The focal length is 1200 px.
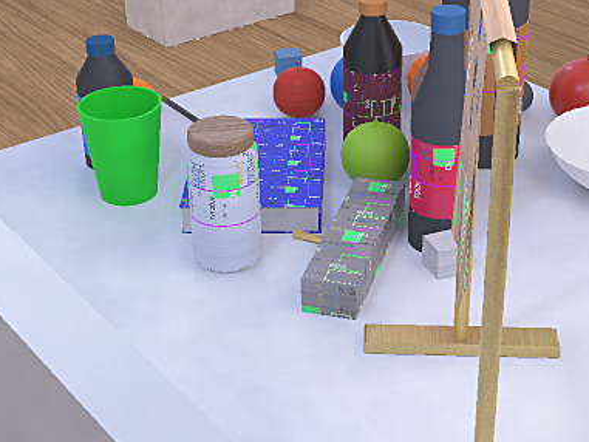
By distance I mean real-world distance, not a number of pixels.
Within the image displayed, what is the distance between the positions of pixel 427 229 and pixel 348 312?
0.434 ft

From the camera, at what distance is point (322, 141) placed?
4.196 ft

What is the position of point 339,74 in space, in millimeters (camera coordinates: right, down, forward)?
(51, -166, 1367)

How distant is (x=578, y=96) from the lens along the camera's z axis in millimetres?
1314

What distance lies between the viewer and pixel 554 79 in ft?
4.403

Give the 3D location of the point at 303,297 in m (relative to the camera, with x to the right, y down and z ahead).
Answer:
(0.008, 0.067, 1.045)

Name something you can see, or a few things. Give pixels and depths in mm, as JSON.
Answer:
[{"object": "bottle", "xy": [436, 127], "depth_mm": 1064}, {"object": "box", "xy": [353, 249], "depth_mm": 1073}, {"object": "cube", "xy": [439, 254], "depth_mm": 1078}, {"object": "cup", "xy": [122, 141], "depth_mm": 1181}]

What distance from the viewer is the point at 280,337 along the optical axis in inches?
40.20

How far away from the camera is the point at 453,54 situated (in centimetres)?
104.4

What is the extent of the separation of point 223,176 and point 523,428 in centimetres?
33.9

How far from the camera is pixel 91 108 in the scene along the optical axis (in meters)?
1.228

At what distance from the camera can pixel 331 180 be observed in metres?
1.266

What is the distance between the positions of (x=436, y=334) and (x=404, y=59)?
53.2 centimetres

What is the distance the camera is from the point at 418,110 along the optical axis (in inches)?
42.20
